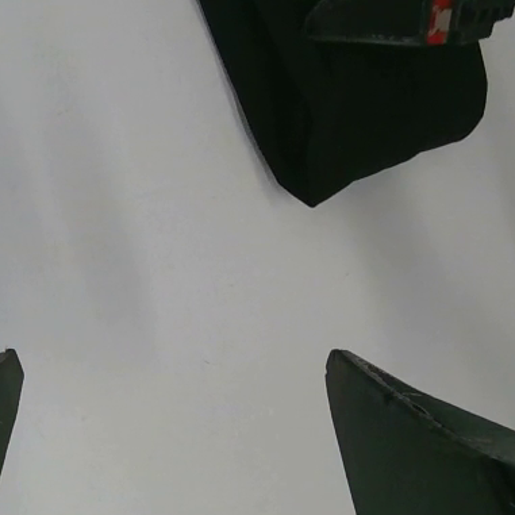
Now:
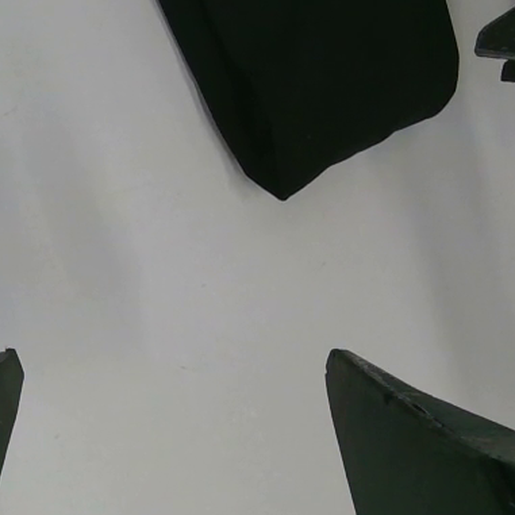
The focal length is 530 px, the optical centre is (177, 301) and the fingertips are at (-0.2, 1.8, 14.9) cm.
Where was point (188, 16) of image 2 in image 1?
[230, 28]
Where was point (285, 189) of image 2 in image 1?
[315, 197]
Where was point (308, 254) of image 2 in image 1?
[333, 262]
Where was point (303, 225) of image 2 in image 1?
[330, 233]
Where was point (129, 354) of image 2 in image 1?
[145, 350]
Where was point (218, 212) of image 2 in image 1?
[247, 215]
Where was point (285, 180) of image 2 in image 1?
[316, 188]
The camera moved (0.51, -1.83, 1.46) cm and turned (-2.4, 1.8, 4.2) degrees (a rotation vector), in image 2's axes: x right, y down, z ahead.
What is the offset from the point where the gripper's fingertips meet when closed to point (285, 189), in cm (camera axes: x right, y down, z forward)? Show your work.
In image 1: (315, 197)
Lens distortion: small
Corrected for the turn = (315, 197) rotated by (2.4, -1.8, -4.2) degrees = (290, 165)
Shift in y = 165 - 189 = -24 px
Pixels from centre = 165 - 301 = -136 px
Depth = (focal length · move down - pixels from centre · move ahead) / shift = (530 · (-1.83) - (-136) · 1.46) / (-24) = (-969.9 - (-198.56)) / (-24) = -771.34 / (-24) = 32.1 cm
Right of the camera = (x - centre x) · depth / focal length = (285 - 177) · 32.1 / 530 = 6.5 cm
Down from the camera = (y - centre y) · depth / focal length = (189 - 301) · 32.1 / 530 = -6.8 cm
From the fingertips = (right, down, depth) - fingertips = (6.5, -6.8, 32.1) - (-0.2, 1.8, 14.9) = (6.7, -8.6, 17.2) cm
Is that point where the fingertips would close? no
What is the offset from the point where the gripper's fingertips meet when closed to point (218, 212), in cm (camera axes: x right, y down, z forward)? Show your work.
In image 1: (247, 215)
Lens distortion: small
Corrected for the turn = (247, 215) rotated by (2.4, -1.8, -4.2) degrees = (223, 188)
Shift in y = 188 - 212 = -24 px
Pixels from centre = 188 - 301 = -113 px
Depth = (focal length · move down - pixels from centre · move ahead) / shift = (530 · (-1.83) - (-113) · 1.46) / (-24) = (-969.9 - (-164.98)) / (-24) = -804.92 / (-24) = 33.5 cm
Right of the camera = (x - centre x) · depth / focal length = (218 - 177) · 33.5 / 530 = 2.6 cm
Down from the camera = (y - centre y) · depth / focal length = (212 - 301) · 33.5 / 530 = -5.6 cm
From the fingertips = (right, down, depth) - fingertips = (2.6, -5.6, 33.5) - (-0.2, 1.8, 14.9) = (2.8, -7.4, 18.6) cm
Is that point where the fingertips would close? no
